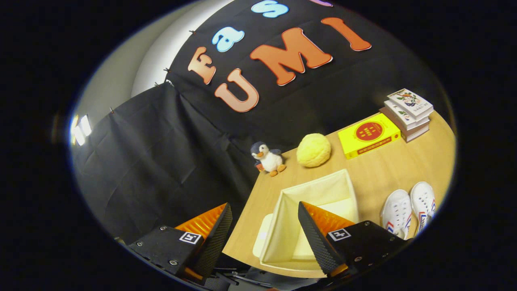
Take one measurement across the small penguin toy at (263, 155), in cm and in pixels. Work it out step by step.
Real size ≈ 23.1 cm
Edge pixels: (251, 147), (284, 169)
Size in pixels = √((284 − 251)² + (169 − 147)²) = 40 px
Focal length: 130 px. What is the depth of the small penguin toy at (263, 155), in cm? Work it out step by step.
Depth = focal length × real size ÷ size in pixels = 130 × 23.1 ÷ 40 = 75.1 cm
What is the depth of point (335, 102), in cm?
62.3
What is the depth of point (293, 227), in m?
0.324
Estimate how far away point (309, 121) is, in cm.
79.0
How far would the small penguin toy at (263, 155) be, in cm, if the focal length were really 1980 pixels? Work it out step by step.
Depth = focal length × real size ÷ size in pixels = 1980 × 23.1 ÷ 40 = 1143.5 cm
